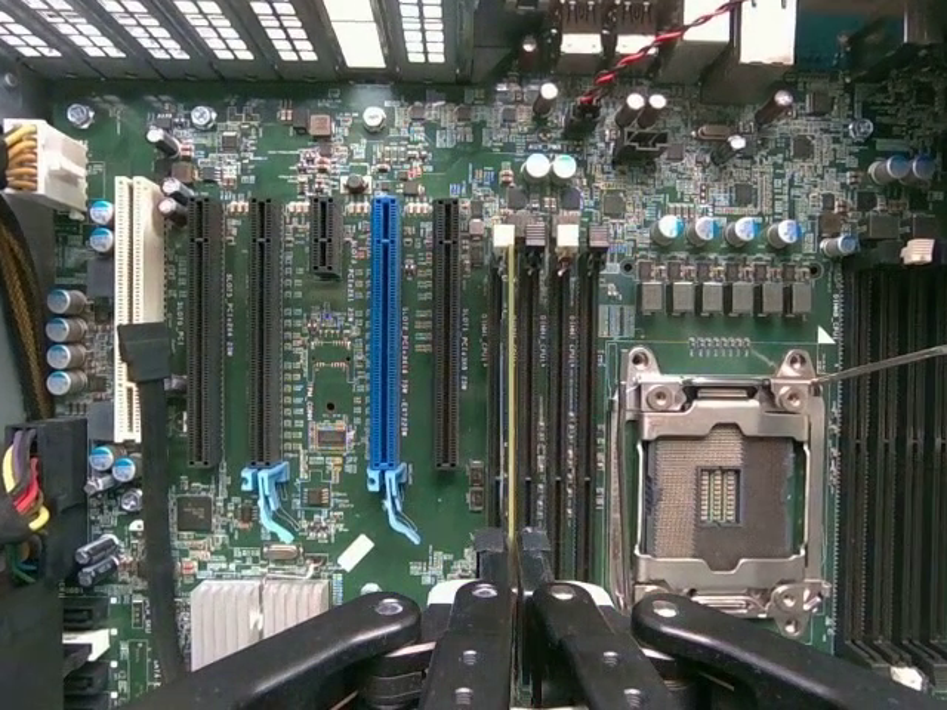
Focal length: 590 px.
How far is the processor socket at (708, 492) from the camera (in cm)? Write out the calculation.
True size ≈ 6.7 cm
Edges: (637, 494), (824, 489)
Size in the image = √((824 − 637)² + (494 − 489)²) = 187 px
Depth = focal length × true size ÷ size in the image = 590 × 6.7 ÷ 187 = 21.1 cm
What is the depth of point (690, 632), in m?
0.09
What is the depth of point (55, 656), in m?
0.17
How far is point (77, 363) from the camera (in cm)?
19.6
